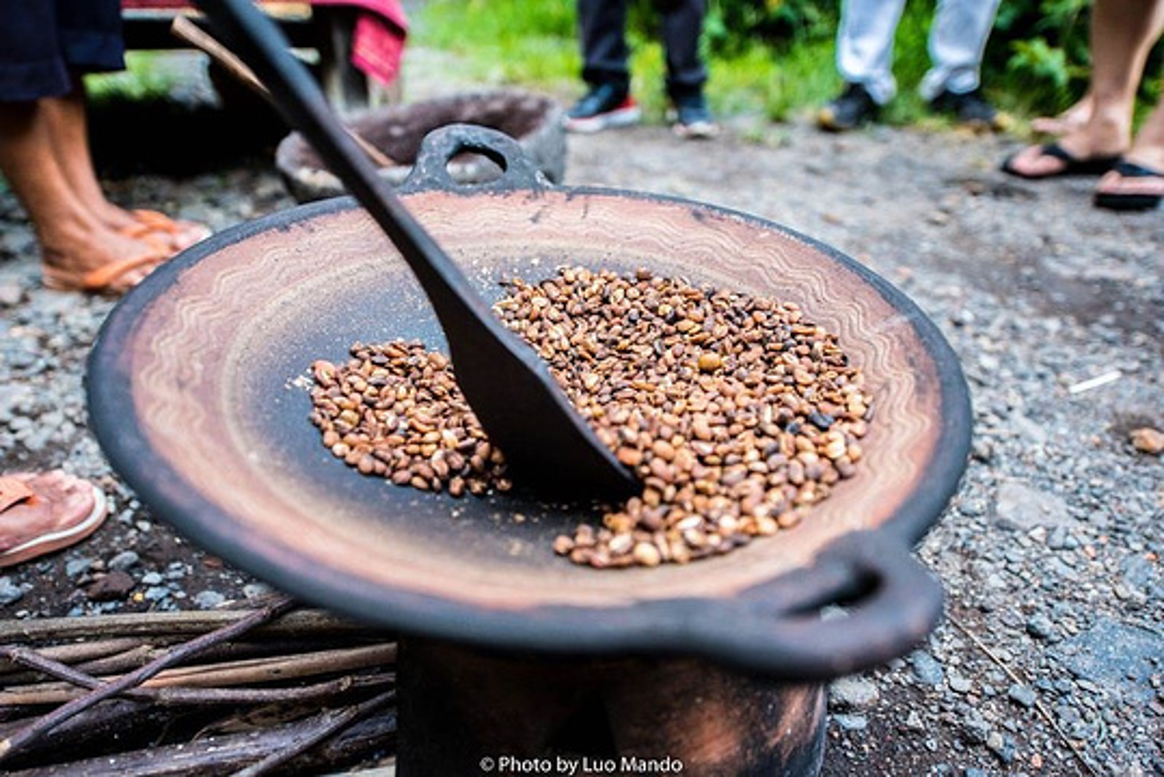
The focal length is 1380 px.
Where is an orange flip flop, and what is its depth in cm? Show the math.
Location: (102, 275)
Endpoints: (46, 285), (171, 255)
Size in pixels = sqrt((171 - 46)^2 + (285 - 255)^2) = 129 px
True size ≈ 12.8 cm
Depth = focal length * true size / size in pixels = 1380 * 12.8 / 129 = 136.9 cm
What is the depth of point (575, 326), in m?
0.90
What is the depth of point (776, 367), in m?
0.84
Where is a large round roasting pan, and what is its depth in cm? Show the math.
Location: (497, 553)
Endpoints: (96, 359), (944, 501)
Size in pixels = sqrt((944 - 96)^2 + (501 - 359)^2) = 860 px
True size ≈ 47.4 cm
Depth = focal length * true size / size in pixels = 1380 * 47.4 / 860 = 76.1 cm
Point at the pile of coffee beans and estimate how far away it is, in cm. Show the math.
Location: (644, 398)
Endpoints: (316, 398), (869, 419)
Size in pixels = sqrt((869 - 316)^2 + (419 - 398)^2) = 553 px
True size ≈ 33.1 cm
Depth = focal length * true size / size in pixels = 1380 * 33.1 / 553 = 82.6 cm
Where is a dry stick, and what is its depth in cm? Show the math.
Location: (251, 78)
Endpoints: (171, 24), (394, 165)
Size in pixels = sqrt((394 - 171)^2 + (165 - 24)^2) = 264 px
True size ≈ 21.9 cm
Depth = focal length * true size / size in pixels = 1380 * 21.9 / 264 = 114.5 cm
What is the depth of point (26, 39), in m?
1.19
